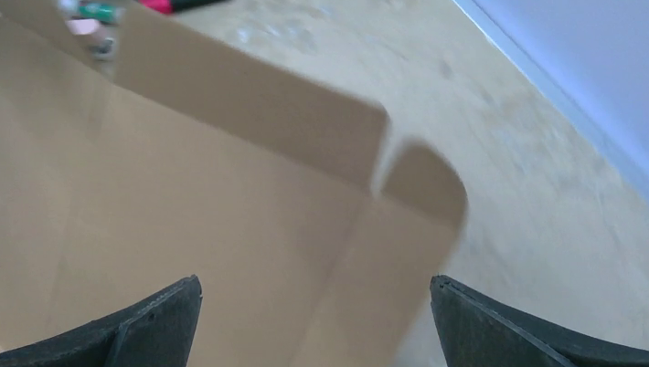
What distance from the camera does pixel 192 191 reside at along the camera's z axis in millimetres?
349

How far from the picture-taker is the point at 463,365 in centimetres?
11.1

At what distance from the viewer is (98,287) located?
0.375 meters

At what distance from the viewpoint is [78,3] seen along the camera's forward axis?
0.473 meters

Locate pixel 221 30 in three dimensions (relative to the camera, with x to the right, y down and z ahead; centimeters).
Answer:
(-12.3, -18.2, 47.7)

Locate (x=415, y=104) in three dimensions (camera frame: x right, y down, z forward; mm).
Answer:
(99, -86, 438)

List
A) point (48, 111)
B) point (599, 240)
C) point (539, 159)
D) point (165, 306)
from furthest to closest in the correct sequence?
point (539, 159) → point (599, 240) → point (48, 111) → point (165, 306)

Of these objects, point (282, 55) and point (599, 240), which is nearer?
point (599, 240)

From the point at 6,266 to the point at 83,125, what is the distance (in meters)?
0.162

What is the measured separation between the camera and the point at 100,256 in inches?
14.83

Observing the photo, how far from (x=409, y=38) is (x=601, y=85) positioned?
209mm

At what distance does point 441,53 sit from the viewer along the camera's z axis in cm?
46.3

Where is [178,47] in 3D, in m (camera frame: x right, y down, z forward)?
(-0.114, -0.106, 0.312)

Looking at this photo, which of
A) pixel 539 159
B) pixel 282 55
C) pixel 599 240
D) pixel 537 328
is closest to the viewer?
pixel 537 328

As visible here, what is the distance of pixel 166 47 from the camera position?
0.313 metres

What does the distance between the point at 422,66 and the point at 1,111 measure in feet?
1.385

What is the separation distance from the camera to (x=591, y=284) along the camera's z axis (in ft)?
1.196

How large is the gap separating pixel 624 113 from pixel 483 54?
0.157 metres

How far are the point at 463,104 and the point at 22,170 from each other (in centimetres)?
45.0

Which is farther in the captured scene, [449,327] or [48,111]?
[48,111]

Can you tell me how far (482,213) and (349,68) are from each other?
0.213 m

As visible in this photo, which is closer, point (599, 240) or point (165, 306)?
point (165, 306)

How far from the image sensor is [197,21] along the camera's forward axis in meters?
0.483
